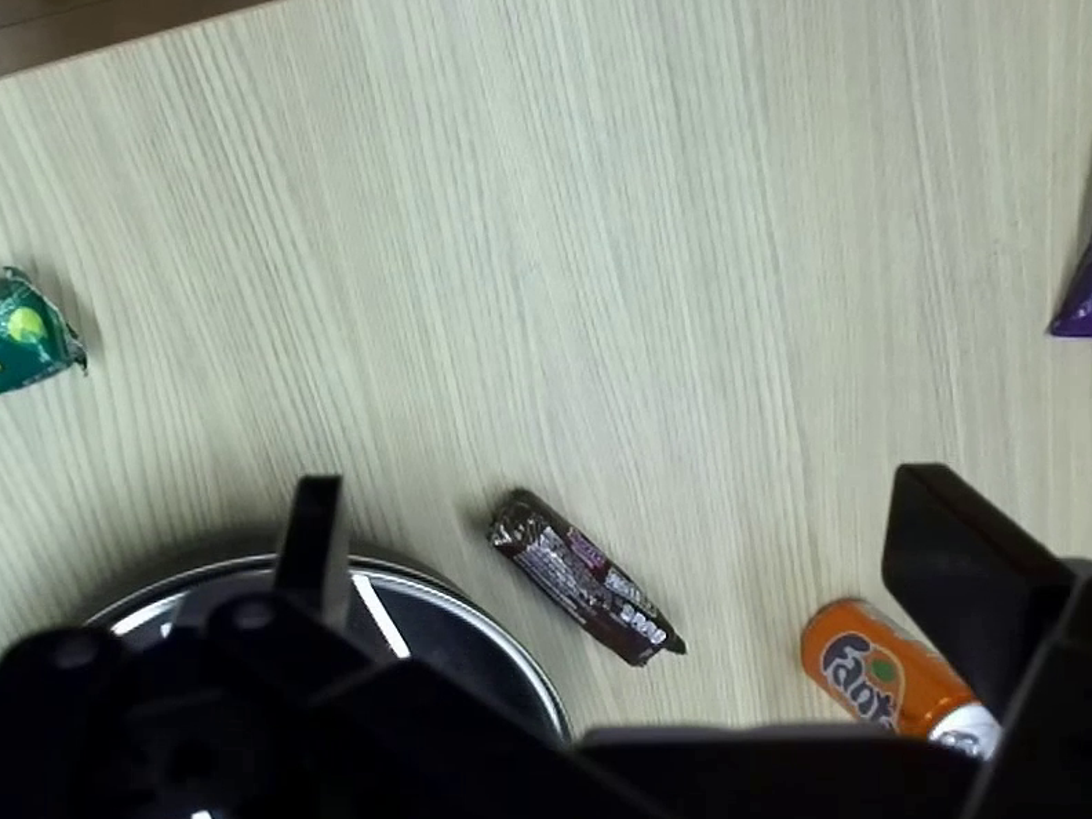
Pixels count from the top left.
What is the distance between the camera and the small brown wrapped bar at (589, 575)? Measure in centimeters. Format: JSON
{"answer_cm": 51.3}
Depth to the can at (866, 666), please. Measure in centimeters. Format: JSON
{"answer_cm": 54.5}
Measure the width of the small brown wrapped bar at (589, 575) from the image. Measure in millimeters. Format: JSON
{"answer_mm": 36}
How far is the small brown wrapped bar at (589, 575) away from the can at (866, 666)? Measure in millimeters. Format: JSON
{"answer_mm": 168}
